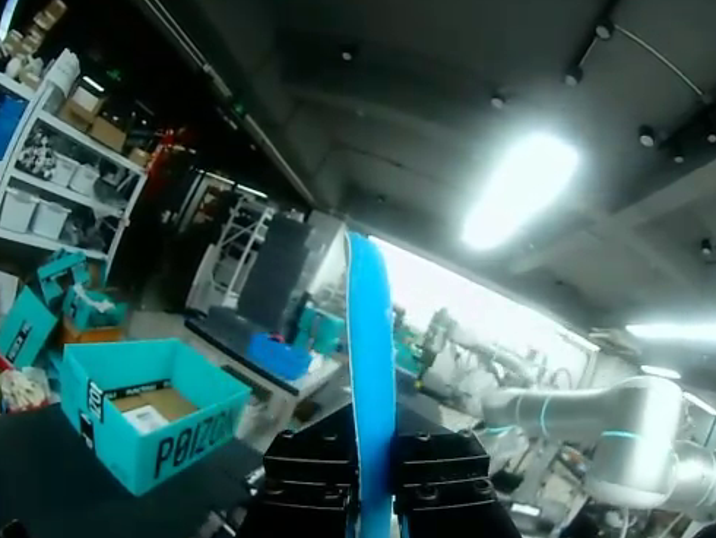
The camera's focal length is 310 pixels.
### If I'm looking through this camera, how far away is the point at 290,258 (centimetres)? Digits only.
192.9

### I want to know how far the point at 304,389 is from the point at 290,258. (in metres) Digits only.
0.853

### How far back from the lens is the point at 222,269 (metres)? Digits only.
4.394

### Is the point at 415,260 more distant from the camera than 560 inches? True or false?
False.

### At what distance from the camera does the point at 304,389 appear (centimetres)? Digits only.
140.8

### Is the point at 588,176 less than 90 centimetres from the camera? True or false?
False.

